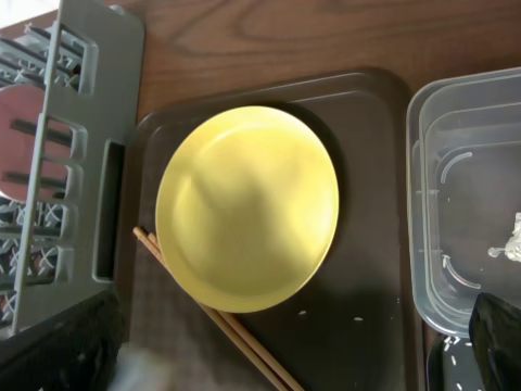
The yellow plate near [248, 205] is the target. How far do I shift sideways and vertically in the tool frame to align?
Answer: The sideways and vertical offset from the gripper's axis to the yellow plate near [248, 205] is 0.043 meters left and 0.077 meters down.
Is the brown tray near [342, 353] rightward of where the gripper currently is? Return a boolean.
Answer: True
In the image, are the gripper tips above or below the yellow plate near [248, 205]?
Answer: The gripper tips appear below the yellow plate near [248, 205] in the image.
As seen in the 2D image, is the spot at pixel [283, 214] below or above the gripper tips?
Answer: In the 2D image, the spot at pixel [283, 214] is above the gripper tips.
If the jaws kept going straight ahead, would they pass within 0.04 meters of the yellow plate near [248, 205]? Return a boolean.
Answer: False
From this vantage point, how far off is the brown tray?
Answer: From the lens, the brown tray is about 0.280 meters away.
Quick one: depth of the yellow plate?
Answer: The camera sees the yellow plate at a depth of 0.332 meters.
